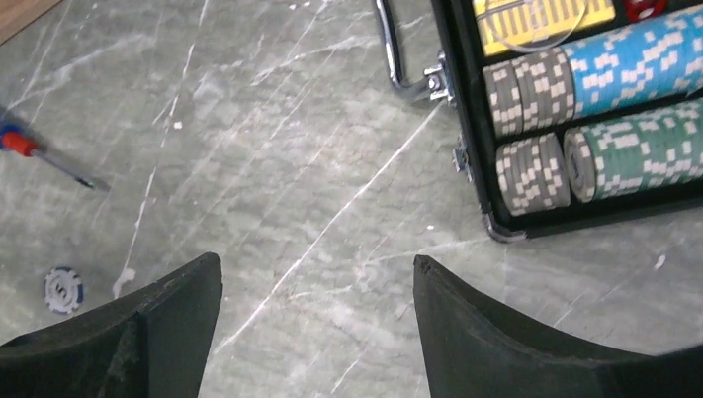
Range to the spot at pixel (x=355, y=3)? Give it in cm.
Looks like 29.1 centimetres.
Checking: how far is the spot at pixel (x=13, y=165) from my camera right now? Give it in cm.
36.2 centimetres from the camera.
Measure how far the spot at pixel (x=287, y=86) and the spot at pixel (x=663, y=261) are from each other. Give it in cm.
approx 25.6 centimetres
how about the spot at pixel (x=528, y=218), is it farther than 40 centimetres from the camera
No
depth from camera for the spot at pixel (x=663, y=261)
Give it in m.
That's 0.249 metres.
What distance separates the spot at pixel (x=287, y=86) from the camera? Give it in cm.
Somewhere near 30.2 centimetres.
